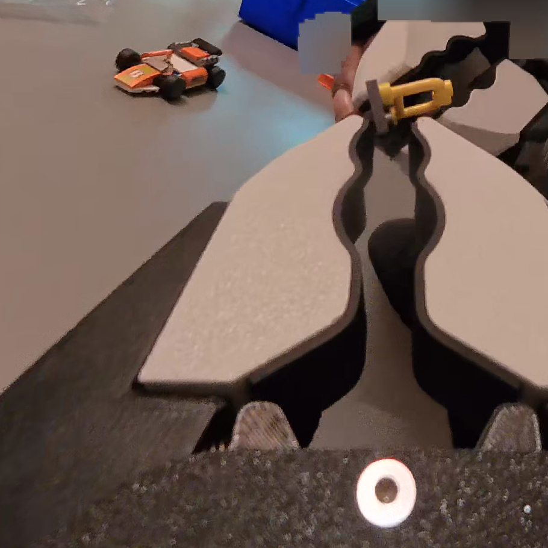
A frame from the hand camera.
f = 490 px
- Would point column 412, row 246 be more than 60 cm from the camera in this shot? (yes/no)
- No
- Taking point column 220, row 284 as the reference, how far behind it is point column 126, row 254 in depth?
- Approx. 19.5 cm
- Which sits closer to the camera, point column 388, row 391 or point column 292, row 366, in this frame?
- Point column 292, row 366
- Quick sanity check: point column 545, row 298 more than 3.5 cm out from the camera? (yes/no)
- Yes
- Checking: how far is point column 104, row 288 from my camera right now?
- Approx. 25.9 cm
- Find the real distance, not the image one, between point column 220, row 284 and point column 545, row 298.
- Approx. 5.1 cm
